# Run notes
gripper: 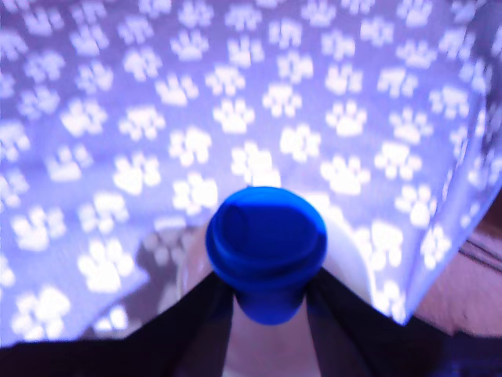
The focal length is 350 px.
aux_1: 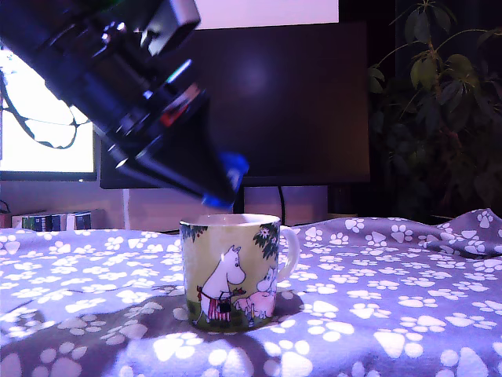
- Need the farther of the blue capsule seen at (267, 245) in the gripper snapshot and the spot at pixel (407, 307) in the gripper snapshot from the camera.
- the spot at pixel (407, 307) in the gripper snapshot
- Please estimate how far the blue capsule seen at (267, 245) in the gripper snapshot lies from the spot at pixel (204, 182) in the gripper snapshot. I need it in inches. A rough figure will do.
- 7 inches
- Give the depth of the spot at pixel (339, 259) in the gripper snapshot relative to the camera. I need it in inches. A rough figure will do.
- 7 inches
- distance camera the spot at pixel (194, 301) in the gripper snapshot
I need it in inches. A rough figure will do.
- 4 inches
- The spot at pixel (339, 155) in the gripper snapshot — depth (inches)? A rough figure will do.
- 11 inches
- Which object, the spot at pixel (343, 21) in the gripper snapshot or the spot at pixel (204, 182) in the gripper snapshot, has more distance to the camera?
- the spot at pixel (343, 21) in the gripper snapshot
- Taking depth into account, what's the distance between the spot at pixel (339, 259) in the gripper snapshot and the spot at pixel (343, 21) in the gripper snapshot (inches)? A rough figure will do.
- 10 inches
